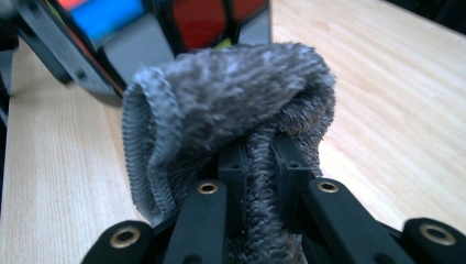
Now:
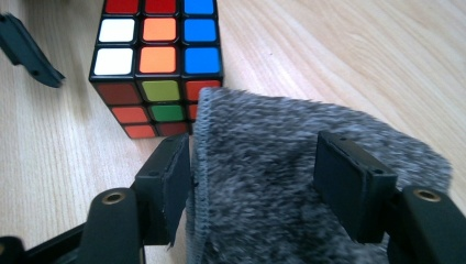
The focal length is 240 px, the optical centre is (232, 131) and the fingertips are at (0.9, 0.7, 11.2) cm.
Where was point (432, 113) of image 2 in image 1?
[384, 162]
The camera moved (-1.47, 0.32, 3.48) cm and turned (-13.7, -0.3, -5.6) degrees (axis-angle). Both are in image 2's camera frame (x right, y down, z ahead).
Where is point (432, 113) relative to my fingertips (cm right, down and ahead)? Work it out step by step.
In image 1: (384, 162)
Lens distortion: small
Corrected for the turn = (384, 162) rotated by (13.7, 0.3, 5.6) degrees = (383, 119)
Parallax in x = 383 − 432 = -49 px
Pixels from centre = 383 − 232 = 151 px
Depth = (focal length × move right − pixels from centre × move ahead) / parallax = (240 × (-1.47) − 151 × 3.48) / (-49) = (-352.8 − 525.48) / (-49) = -878.28 / (-49) = 17.9 cm
Right of the camera ≈ 15.1 cm
Down from the camera ≈ -1.4 cm
From the fingertips = (right, down, depth) − fingertips = (15.1, -1.4, 17.9) − (0.9, 0.7, 11.2) = (14.2, -2.1, 6.7) cm
Between the fingers? no
